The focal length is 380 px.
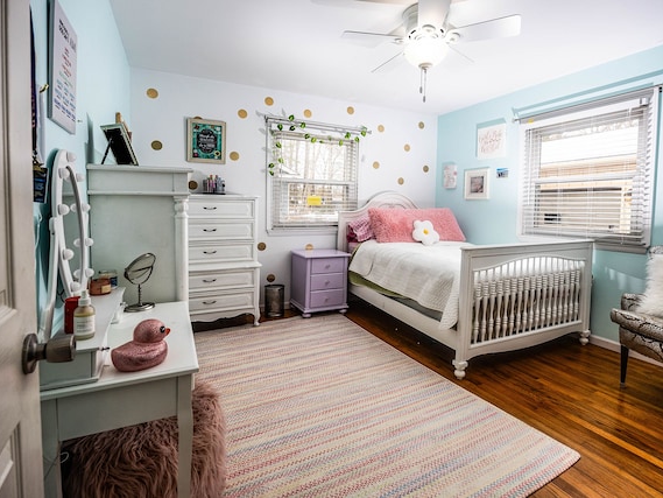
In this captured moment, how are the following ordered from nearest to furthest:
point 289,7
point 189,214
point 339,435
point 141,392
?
point 141,392
point 339,435
point 289,7
point 189,214

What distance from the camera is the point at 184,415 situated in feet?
3.64

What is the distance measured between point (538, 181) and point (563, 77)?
2.94ft

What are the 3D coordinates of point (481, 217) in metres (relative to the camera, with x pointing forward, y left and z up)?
(4.05, -1.64, 0.34)

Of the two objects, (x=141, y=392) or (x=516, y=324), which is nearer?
(x=141, y=392)

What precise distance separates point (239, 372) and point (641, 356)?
2949 mm

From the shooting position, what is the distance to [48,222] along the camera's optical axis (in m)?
1.19

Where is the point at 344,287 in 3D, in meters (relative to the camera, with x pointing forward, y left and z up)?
(3.87, -0.14, -0.39)

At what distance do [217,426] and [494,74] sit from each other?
130 inches

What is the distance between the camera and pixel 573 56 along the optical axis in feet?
9.14

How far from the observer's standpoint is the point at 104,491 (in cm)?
113

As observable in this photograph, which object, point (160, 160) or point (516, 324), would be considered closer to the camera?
point (516, 324)

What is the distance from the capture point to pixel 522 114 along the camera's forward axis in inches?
140

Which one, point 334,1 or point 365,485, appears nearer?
point 365,485

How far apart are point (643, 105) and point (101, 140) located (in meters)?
3.62

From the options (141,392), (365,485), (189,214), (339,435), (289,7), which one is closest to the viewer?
(141,392)

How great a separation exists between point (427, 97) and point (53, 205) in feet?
11.7

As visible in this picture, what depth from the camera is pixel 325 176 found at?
4.15 meters

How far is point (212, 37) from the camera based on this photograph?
2.74 metres

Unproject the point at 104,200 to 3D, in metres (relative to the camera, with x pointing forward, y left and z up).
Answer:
(1.70, 0.99, 0.21)

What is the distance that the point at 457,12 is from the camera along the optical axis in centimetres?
218

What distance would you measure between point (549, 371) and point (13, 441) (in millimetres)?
2842

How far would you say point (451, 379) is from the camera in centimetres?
243
